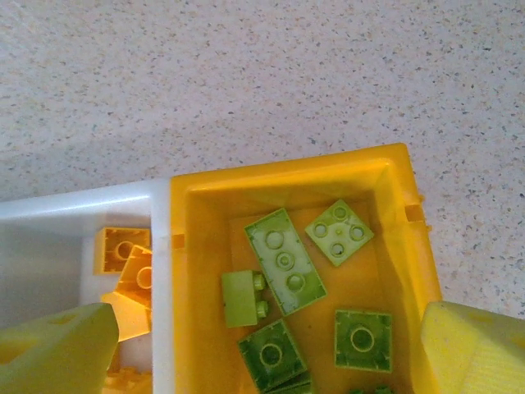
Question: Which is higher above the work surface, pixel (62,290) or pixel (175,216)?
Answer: pixel (175,216)

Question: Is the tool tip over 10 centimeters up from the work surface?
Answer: yes

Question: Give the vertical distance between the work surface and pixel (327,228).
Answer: 2.2 centimeters

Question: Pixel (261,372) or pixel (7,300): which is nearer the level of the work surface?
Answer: pixel (261,372)

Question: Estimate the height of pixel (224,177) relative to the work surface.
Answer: 7.8 centimeters

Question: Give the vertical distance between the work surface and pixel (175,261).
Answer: 7.8 centimeters

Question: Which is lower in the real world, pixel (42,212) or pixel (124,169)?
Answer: pixel (124,169)

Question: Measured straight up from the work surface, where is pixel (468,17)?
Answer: 0.0 centimeters

